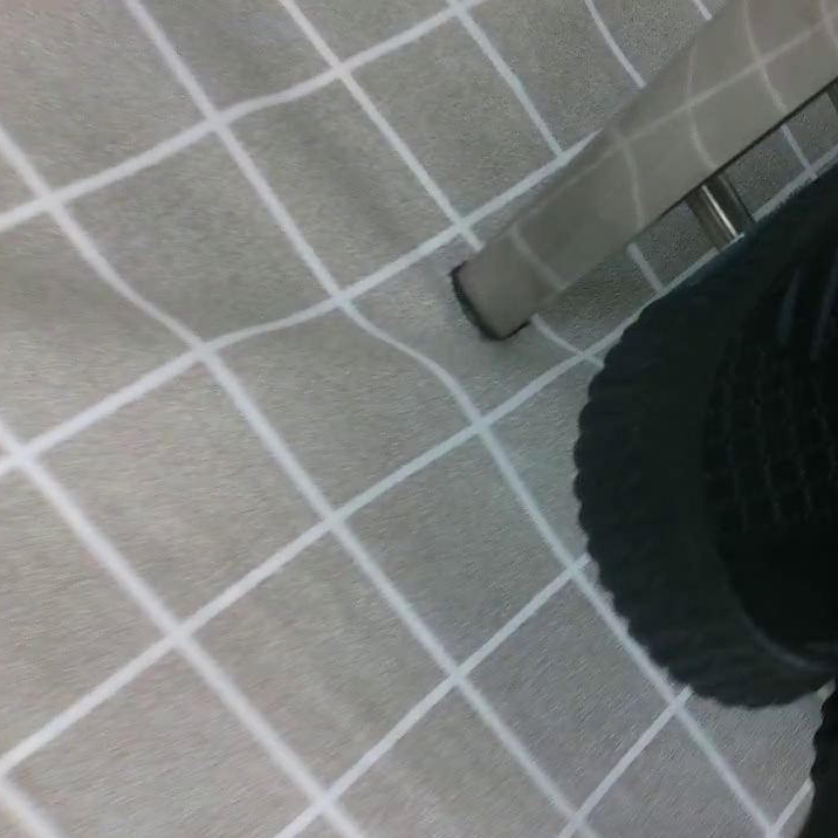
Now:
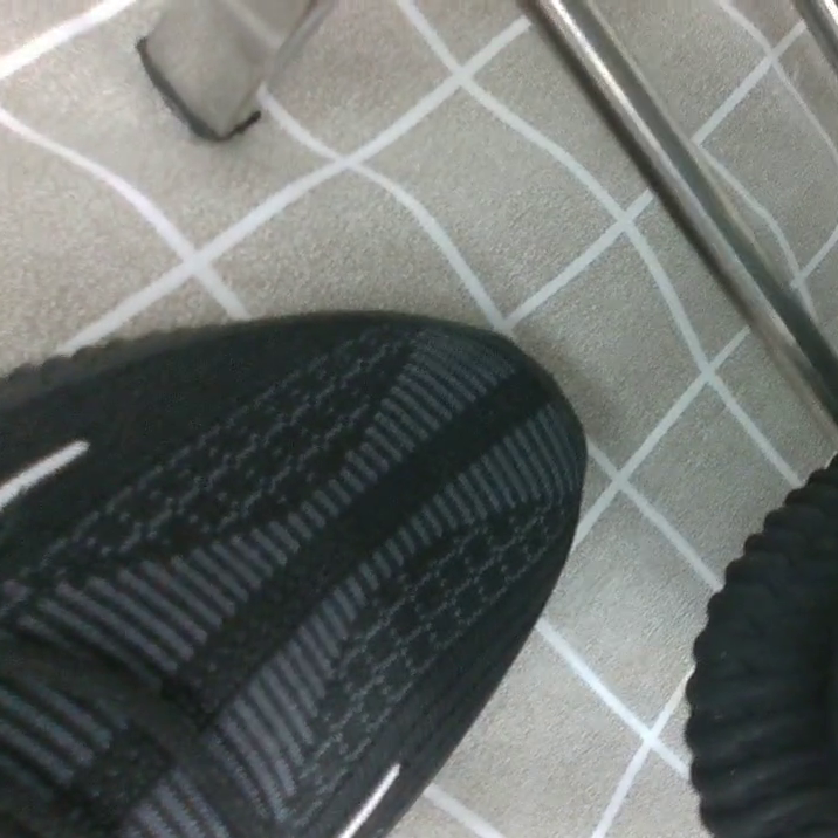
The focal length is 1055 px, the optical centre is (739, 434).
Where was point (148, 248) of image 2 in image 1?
[450, 414]
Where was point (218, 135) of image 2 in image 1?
[499, 336]
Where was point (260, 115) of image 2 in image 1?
[528, 323]
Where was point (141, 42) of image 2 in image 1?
[453, 270]
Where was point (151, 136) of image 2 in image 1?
[456, 335]
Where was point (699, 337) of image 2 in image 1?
hidden
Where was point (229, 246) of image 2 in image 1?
[504, 414]
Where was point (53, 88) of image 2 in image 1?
[392, 300]
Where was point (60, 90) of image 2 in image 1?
[400, 303]
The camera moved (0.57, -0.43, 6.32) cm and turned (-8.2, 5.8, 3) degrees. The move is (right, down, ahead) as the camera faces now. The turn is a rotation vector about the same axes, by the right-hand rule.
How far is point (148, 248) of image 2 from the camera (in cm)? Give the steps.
Match in image 1: (450, 414)
Lens distortion: small
Without the rotation = (450, 414) rotated by (8.2, -5.8, -3) degrees = (322, 277)
Disparity in x = 322 - 148 = 174 px
Pixels from centre = 322 - 739 = -417 px
Depth = (focal length * move right - pixels from centre * move ahead) / disparity = (1055 * 0.57 - (-417) * 6.32) / 174 = (601.35 - (-2635.44)) / 174 = 3236.79 / 174 = 18.6 cm
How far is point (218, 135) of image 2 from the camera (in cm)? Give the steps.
Match in image 1: (499, 336)
Lens distortion: small
Without the rotation = (499, 336) rotated by (8.2, -5.8, -3) degrees = (367, 192)
Disparity in x = 367 - 218 = 149 px
Pixels from centre = 367 - 739 = -372 px
Depth = (focal length * move right - pixels from centre * move ahead) / disparity = (1055 * 0.57 - (-372) * 6.32) / 149 = (601.35 - (-2351.04)) / 149 = 2952.39 / 149 = 19.8 cm
